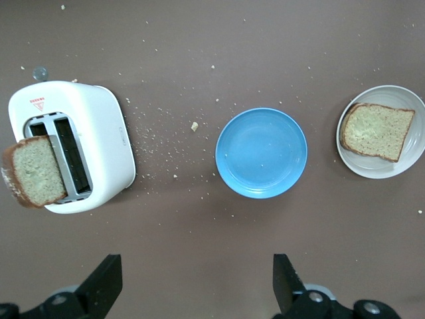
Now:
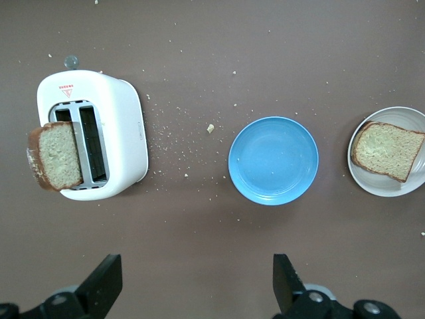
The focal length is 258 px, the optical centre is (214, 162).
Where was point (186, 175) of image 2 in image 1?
[175, 175]
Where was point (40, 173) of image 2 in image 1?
[18, 192]
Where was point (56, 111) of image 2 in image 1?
[31, 125]
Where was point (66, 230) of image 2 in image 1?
[61, 243]
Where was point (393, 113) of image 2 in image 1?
[379, 92]
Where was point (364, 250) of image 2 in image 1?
[362, 234]
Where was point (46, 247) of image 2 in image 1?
[43, 261]
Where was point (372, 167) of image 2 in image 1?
[363, 150]
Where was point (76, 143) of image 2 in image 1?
[55, 157]
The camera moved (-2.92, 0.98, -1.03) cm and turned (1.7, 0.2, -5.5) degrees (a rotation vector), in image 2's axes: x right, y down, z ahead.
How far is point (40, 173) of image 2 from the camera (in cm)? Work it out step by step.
In image 1: (18, 192)
Lens distortion: small
Without the rotation = (18, 192) rotated by (-1.7, -0.2, 5.5) degrees = (14, 181)
Disparity in x = 14 - 40 = -26 px
Pixels from centre = 14 - 214 = -200 px
Depth = (focal length * move right - pixels from centre * move ahead) / disparity = (258 * (-2.92) - (-200) * (-1.03)) / (-26) = (-753.36 - 206) / (-26) = -959.36 / (-26) = 36.9 cm
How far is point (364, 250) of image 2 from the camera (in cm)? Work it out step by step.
In image 1: (362, 234)
Lens distortion: small
Without the rotation = (362, 234) rotated by (-1.7, -0.2, 5.5) degrees = (354, 256)
Disparity in x = 354 - 364 = -10 px
Pixels from centre = 354 - 214 = 140 px
Depth = (focal length * move right - pixels from centre * move ahead) / disparity = (258 * (-2.92) - 140 * (-1.03)) / (-10) = (-753.36 - (-144.2)) / (-10) = -609.16 / (-10) = 60.9 cm
